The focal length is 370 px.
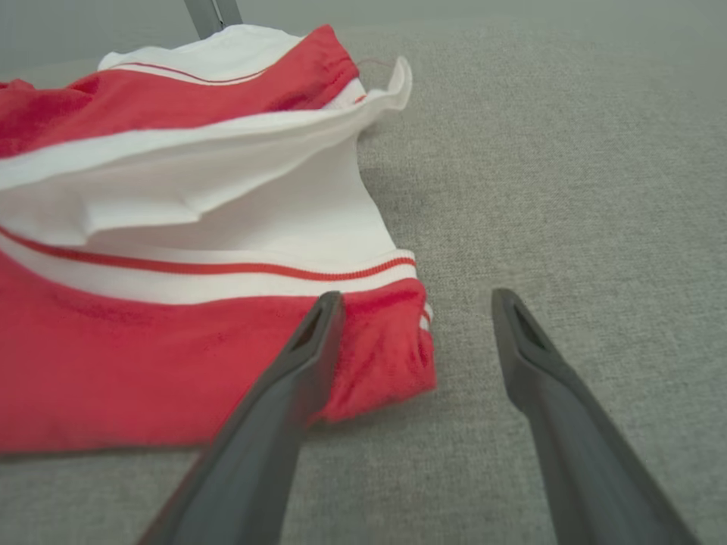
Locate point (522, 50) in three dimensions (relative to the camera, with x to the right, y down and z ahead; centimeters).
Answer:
(11.1, -15.6, 24.8)

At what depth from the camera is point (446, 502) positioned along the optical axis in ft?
0.32

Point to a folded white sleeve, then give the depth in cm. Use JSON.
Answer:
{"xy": [183, 189], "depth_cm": 12.6}

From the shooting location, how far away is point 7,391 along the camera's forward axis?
0.12m

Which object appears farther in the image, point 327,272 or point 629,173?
point 629,173

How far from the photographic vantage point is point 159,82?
22.1 centimetres

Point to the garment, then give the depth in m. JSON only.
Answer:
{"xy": [108, 341], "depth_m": 0.128}

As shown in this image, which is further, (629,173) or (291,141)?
(629,173)

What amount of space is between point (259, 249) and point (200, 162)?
0.03 m

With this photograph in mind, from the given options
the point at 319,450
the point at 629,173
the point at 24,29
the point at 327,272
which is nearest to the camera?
the point at 319,450

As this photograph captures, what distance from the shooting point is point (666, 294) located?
12.0cm

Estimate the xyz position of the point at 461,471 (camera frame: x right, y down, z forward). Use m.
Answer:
(0.027, 0.055, 0.099)

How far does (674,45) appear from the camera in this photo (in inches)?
9.64

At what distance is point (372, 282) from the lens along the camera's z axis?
121 millimetres

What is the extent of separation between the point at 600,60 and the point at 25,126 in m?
0.34

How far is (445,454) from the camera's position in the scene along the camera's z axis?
10.2cm

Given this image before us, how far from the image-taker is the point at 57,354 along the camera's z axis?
126 mm

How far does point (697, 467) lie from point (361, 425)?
9.4cm

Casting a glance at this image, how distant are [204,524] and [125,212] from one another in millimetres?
103
